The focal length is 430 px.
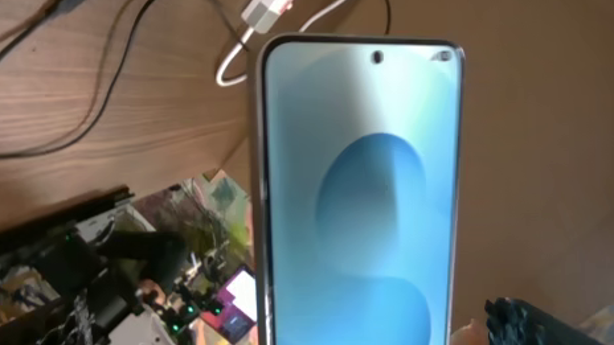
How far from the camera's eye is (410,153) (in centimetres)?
12.7

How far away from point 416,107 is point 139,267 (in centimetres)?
189.2

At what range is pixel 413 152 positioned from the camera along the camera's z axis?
127 millimetres

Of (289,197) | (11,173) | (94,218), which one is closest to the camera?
(289,197)

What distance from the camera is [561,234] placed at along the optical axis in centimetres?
85.5

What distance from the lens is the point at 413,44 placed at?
0.396 feet

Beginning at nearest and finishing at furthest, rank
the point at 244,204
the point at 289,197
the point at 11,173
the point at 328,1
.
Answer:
the point at 289,197 < the point at 11,173 < the point at 328,1 < the point at 244,204

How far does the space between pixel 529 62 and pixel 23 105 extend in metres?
0.808

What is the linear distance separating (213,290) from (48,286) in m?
2.206

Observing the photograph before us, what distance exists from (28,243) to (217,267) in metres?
2.153

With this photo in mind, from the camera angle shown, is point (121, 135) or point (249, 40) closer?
point (121, 135)

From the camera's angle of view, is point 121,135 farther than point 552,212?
No

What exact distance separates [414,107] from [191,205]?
2.626m

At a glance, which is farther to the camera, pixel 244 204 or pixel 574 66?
pixel 244 204

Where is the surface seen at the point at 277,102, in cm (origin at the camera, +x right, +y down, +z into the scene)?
(-0.7, -1.7, 10.4)

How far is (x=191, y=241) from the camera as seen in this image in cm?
248.4

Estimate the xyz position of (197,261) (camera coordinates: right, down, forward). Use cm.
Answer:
(-59.1, 47.8, 231.4)

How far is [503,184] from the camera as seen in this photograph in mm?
866

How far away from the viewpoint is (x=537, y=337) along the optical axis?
8.2 cm

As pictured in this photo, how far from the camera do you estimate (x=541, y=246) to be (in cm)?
87.2

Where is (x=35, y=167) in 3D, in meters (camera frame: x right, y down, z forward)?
(-0.267, -0.005, 0.414)

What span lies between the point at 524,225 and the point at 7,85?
0.886m

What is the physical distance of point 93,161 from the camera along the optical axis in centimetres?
49.9
